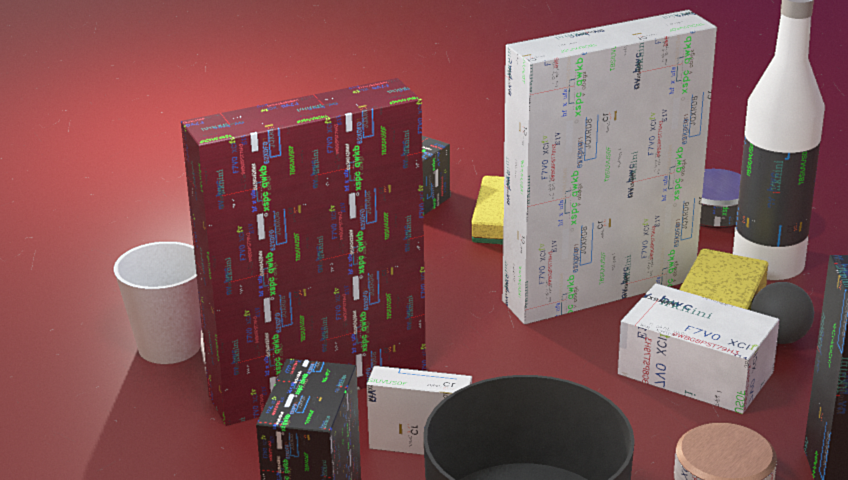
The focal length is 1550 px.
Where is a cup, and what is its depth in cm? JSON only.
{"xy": [162, 308], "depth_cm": 147.0}
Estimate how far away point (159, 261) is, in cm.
153.4
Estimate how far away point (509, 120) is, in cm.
149.0
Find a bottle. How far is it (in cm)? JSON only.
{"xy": [781, 152], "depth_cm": 155.8}
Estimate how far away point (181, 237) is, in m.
1.728
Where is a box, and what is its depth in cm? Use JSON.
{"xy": [307, 238], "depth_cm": 136.7}
